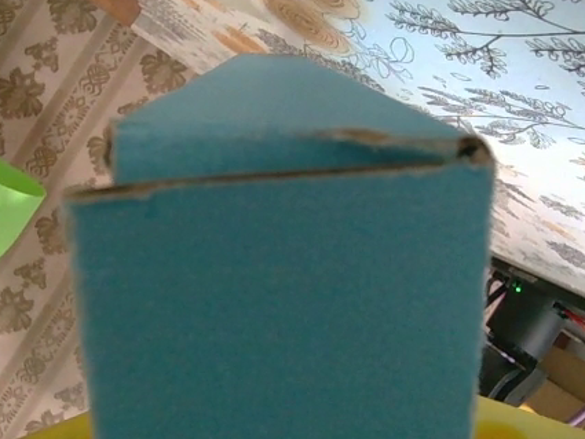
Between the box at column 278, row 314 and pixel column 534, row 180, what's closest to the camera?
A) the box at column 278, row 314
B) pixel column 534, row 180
A)

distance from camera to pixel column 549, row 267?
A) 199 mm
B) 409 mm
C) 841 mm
B)

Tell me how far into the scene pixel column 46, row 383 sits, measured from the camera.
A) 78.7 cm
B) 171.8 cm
A)

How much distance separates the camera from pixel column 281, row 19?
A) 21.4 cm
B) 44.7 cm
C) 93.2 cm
A)

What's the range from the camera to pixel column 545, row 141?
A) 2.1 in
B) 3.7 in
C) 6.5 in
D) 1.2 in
C)

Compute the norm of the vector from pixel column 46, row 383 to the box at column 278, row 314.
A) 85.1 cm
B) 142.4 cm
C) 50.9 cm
A)

